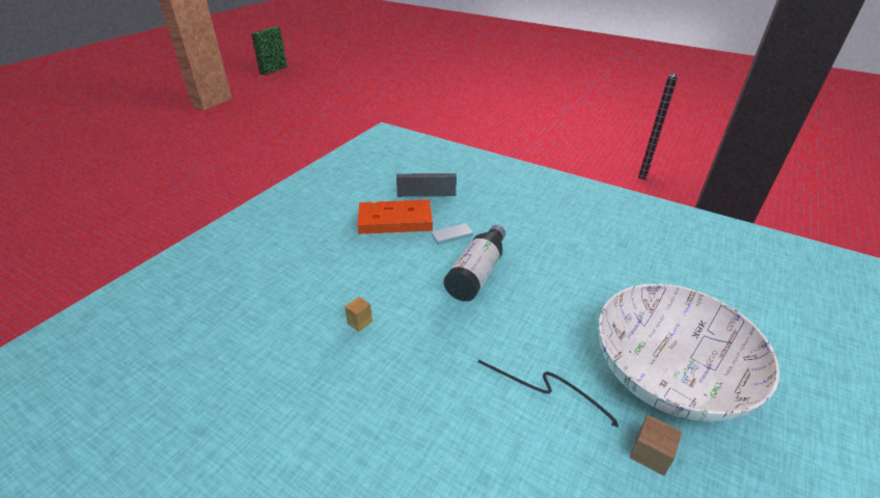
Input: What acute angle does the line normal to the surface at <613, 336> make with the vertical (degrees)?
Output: 44
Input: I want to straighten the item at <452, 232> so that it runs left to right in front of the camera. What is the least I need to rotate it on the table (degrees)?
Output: 23
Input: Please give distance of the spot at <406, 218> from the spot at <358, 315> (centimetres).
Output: 26.6
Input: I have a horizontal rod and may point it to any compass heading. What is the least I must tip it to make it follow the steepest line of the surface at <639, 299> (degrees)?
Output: 66
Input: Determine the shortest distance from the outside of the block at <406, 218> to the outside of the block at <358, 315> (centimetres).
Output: 20.5
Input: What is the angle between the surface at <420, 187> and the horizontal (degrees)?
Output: 90
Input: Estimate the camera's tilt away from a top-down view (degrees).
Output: 52
